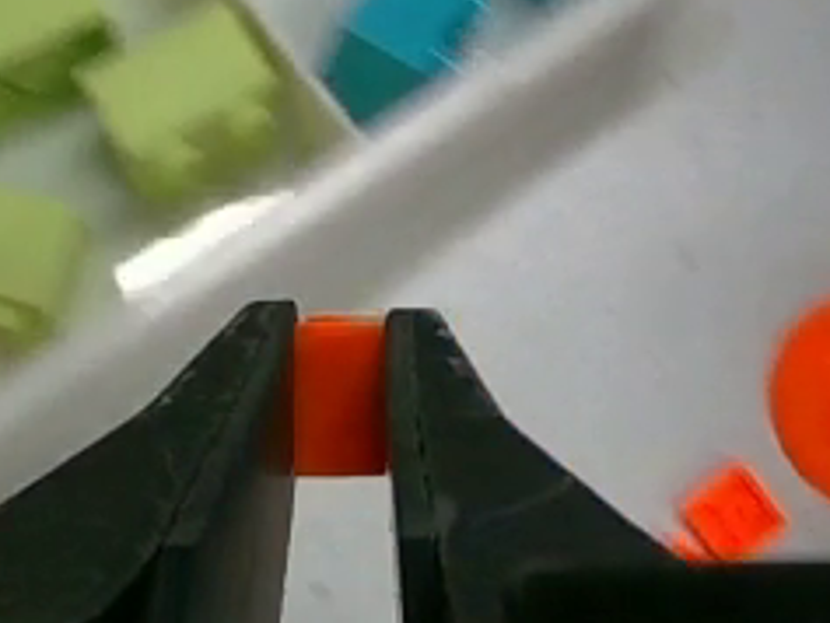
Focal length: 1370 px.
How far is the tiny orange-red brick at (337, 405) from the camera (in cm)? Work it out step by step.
Real size: about 1.6 cm
Edges: (337, 316), (337, 474)
Size in pixels = 474 - 316 = 158 px
Depth = focal length * real size / size in pixels = 1370 * 1.6 / 158 = 13.9 cm
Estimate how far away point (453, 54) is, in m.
0.273
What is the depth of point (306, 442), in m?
0.138
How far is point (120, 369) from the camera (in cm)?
22.3
